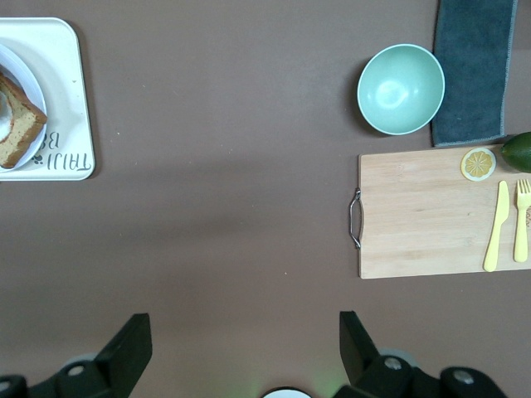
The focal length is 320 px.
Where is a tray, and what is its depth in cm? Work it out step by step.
Position in the image: (45, 43)
Edge pixels: (47, 17), (47, 180)
Size in pixels = 180 - 17 = 163 px
Real size ~ 27.2 cm
Depth = focal length * real size / size in pixels = 320 * 27.2 / 163 = 53.4 cm
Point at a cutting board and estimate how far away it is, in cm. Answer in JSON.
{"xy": [428, 217], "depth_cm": 57.6}
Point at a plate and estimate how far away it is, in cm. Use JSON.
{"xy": [13, 66], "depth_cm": 53.3}
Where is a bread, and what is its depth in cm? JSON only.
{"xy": [28, 119], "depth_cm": 51.0}
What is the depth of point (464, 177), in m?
0.556
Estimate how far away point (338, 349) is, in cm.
65.7
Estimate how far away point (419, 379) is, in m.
0.102
